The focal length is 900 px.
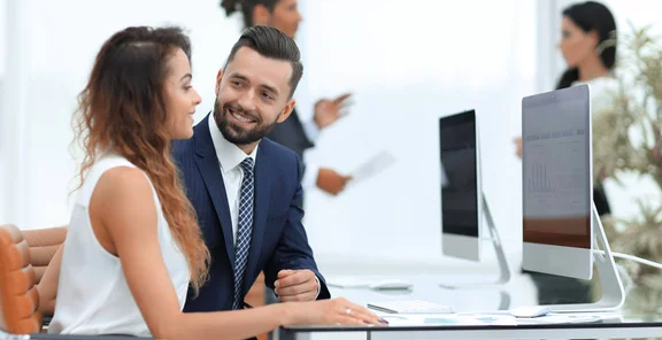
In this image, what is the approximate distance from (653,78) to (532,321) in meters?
2.25

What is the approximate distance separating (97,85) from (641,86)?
287 centimetres

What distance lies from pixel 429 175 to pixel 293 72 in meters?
2.98

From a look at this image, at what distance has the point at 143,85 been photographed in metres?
1.74

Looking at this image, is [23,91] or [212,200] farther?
[23,91]

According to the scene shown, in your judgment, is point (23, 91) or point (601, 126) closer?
point (601, 126)

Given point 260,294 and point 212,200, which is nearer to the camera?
point 212,200

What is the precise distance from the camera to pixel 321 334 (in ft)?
16.8

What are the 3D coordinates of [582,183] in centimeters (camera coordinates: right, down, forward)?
(61, 3, 217)

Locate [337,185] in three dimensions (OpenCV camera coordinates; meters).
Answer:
(0.03, 0.07, 3.93)

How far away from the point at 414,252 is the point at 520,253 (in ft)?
1.97

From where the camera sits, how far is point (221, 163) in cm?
222

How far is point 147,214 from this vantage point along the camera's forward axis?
164cm

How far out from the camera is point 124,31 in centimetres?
177

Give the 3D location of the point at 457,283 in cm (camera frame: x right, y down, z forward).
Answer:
(40, 35, 281)

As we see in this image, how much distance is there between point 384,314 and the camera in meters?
2.05

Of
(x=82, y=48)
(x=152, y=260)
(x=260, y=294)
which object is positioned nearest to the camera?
(x=152, y=260)

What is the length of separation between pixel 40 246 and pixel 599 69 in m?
2.69

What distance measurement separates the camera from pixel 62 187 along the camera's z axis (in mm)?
5039

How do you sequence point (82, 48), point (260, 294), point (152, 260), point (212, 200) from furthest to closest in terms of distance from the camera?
point (82, 48) → point (260, 294) → point (212, 200) → point (152, 260)

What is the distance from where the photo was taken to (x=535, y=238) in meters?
2.43

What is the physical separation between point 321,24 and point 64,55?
4.73 ft

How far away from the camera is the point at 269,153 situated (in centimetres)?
235
